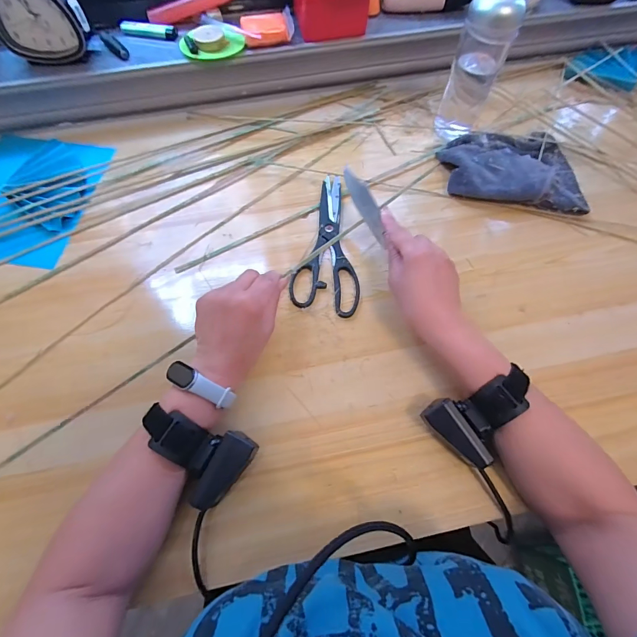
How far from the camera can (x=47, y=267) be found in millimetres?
454

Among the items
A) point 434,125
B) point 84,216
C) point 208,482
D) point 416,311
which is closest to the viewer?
point 208,482

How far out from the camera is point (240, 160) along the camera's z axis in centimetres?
51.5

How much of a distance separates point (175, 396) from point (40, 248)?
0.309 meters

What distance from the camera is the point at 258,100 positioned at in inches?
22.69

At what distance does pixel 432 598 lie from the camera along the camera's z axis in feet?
0.728

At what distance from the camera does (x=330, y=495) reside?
35.1cm

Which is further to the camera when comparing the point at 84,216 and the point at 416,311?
the point at 84,216

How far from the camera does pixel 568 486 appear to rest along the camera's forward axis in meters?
0.302

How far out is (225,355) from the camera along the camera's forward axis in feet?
1.145

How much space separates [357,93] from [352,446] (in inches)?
21.62

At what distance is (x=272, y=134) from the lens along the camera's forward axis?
535mm

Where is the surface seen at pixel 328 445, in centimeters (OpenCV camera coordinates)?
(1.0, 13.1, 37.5)

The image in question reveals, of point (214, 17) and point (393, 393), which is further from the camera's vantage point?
point (214, 17)

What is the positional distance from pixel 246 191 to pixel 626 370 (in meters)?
0.511

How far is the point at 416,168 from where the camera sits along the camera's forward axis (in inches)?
20.44

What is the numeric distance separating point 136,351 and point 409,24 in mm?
609

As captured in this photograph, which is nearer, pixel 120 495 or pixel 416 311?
pixel 120 495

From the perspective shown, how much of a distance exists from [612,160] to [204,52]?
23.31 inches

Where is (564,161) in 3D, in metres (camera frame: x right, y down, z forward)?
(0.347, -0.220, 0.510)

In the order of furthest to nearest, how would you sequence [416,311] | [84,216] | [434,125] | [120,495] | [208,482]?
[434,125], [84,216], [416,311], [208,482], [120,495]

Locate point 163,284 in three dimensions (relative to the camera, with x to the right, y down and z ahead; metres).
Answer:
(-0.190, -0.041, 0.443)

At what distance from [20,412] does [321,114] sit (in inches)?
21.75
